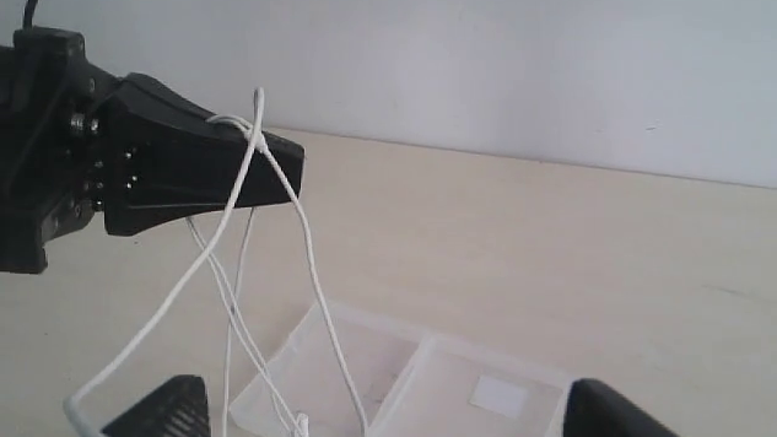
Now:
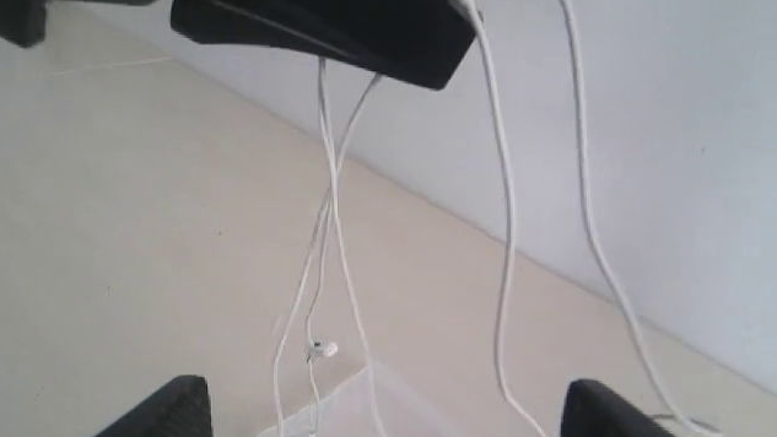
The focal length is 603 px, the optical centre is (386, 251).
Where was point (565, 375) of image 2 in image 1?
[498, 237]
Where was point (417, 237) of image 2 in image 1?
[326, 169]
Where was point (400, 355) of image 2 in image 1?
[342, 282]
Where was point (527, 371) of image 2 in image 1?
[463, 248]
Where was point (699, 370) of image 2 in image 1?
[618, 182]
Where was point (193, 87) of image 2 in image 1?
hidden
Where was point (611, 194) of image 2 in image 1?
[481, 53]
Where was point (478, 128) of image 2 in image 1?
[337, 41]
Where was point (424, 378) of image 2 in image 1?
[370, 293]
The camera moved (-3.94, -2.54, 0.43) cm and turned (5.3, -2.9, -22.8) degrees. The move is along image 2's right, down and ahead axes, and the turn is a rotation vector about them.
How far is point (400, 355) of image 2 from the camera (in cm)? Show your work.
Same point in image 1: (342, 282)
Lens distortion: small
With the camera's turn undone = (342, 282) rotated by (-5.3, 2.9, 22.8) degrees = (352, 323)
Disparity in x = 352 - 400 = -48 px
Pixels from centre = 352 - 386 = -34 px
Depth = (focal length · move right - pixels from centre · move ahead) / disparity = (603 · (-3.94) - (-34) · 0.43) / (-48) = (-2375.82 - (-14.62)) / (-48) = -2361.2 / (-48) = 49.2 cm
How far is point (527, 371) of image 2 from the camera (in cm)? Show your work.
Same point in image 1: (463, 248)
Lens distortion: small
With the camera's turn undone = (463, 248) rotated by (-5.3, 2.9, 22.8) degrees = (478, 339)
Disparity in x = 478 - 527 = -49 px
Pixels from centre = 478 - 386 = 92 px
Depth = (focal length · move right - pixels from centre · move ahead) / disparity = (603 · (-3.94) - 92 · 0.43) / (-49) = (-2375.82 - 39.56) / (-49) = -2415.38 / (-49) = 49.3 cm
